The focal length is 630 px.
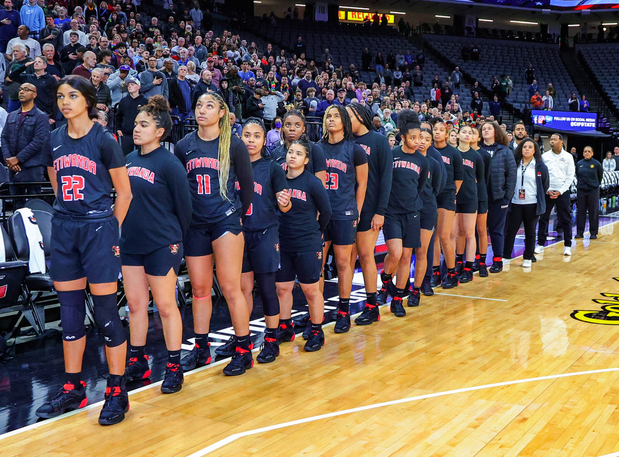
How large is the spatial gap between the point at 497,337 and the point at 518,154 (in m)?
3.71

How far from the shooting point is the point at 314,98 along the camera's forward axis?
40.6 feet

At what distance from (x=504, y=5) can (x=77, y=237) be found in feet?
99.1

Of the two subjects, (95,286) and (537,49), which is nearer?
(95,286)

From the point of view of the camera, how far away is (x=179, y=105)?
9352mm

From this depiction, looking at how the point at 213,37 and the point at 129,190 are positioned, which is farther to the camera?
the point at 213,37

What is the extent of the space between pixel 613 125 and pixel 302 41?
43.9ft

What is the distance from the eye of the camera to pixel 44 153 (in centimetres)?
353

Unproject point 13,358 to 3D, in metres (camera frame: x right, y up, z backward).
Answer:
(-2.11, -0.93, -4.52)

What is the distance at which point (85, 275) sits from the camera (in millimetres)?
3482

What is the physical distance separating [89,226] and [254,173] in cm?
139

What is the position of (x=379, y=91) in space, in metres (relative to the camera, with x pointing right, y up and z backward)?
(1.74, 3.39, -15.66)

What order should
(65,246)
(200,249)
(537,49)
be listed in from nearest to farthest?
(65,246) < (200,249) < (537,49)

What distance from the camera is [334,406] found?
12.1ft

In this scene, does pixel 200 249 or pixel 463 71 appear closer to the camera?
pixel 200 249

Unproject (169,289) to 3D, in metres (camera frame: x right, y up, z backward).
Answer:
(-0.85, -0.37, -3.86)

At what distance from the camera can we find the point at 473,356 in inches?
185

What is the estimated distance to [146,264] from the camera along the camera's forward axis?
3807mm

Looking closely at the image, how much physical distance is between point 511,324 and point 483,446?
2.62m

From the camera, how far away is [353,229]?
5.11m

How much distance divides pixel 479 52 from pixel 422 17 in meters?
5.06

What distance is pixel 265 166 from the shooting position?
178 inches

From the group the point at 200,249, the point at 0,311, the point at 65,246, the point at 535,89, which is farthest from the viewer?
the point at 535,89
